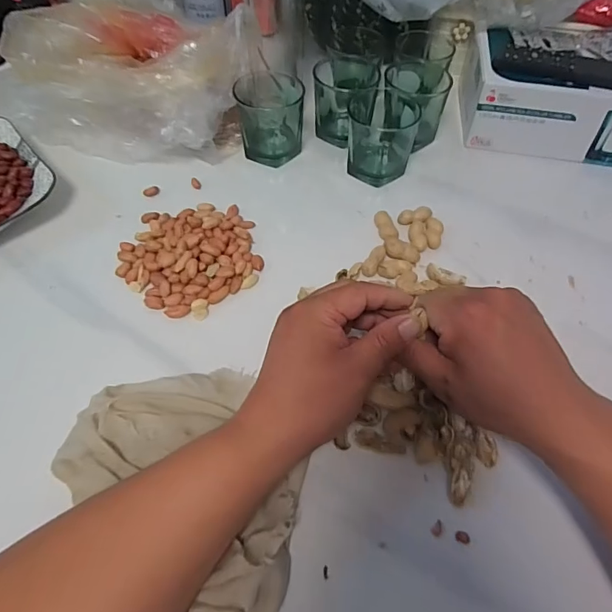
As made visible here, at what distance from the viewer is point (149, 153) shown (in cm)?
49.2

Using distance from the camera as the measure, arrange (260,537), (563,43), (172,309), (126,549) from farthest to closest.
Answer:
1. (563,43)
2. (172,309)
3. (260,537)
4. (126,549)

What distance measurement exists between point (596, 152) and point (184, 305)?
1.625 feet

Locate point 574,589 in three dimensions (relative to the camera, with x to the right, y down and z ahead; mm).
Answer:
(164, 171, 285)

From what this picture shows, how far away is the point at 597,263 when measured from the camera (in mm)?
431

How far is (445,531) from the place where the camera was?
12.21 inches

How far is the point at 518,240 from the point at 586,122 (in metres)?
0.174

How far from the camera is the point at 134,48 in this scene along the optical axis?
0.542m

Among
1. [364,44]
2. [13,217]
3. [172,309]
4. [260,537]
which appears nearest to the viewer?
[260,537]

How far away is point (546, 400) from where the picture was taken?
0.253 meters

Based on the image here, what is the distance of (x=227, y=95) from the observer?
47.2cm

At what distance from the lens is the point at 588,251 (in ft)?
1.448

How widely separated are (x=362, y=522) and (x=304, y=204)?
35.1 cm

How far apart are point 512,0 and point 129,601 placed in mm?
644

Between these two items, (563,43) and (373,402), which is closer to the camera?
(373,402)

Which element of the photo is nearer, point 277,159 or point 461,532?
point 461,532

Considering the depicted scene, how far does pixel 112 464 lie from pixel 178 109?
345 mm

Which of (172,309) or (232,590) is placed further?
(172,309)

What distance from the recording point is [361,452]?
1.102 ft

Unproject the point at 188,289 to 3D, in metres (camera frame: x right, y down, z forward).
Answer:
(-0.103, -0.016, 0.401)

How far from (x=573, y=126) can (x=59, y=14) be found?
0.603 meters

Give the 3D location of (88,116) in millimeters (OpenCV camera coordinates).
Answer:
(-238, -208, 481)

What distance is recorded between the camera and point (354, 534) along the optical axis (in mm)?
319
